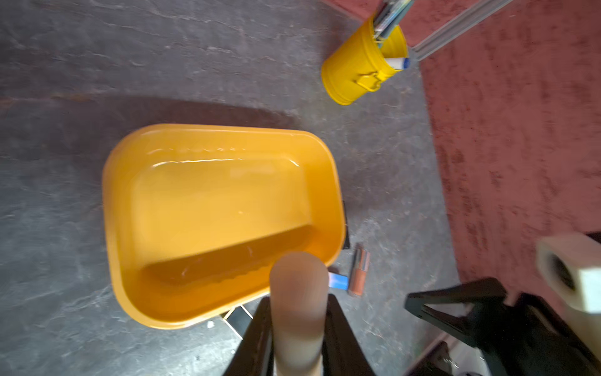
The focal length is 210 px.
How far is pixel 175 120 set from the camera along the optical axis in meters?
0.252

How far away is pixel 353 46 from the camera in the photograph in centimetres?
33.6

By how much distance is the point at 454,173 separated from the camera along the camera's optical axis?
0.642m

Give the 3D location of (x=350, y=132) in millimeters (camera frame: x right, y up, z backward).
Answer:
(106, 102, -427)

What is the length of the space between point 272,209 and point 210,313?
0.468ft

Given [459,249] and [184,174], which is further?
[459,249]

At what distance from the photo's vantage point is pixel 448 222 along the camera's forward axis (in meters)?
0.603

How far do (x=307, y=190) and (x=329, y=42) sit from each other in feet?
0.989

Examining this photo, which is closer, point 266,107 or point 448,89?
point 266,107

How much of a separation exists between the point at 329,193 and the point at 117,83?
0.275 metres

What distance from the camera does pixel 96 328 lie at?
0.193 meters

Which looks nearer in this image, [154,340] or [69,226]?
[69,226]

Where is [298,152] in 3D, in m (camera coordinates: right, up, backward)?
(0.000, 0.046, -0.303)

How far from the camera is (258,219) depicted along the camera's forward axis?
0.288 metres

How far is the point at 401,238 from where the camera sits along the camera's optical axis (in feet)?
1.546

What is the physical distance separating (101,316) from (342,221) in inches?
10.58

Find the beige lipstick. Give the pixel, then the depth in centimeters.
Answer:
[299, 302], 6.4 centimeters

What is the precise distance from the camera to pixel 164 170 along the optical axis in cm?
23.3
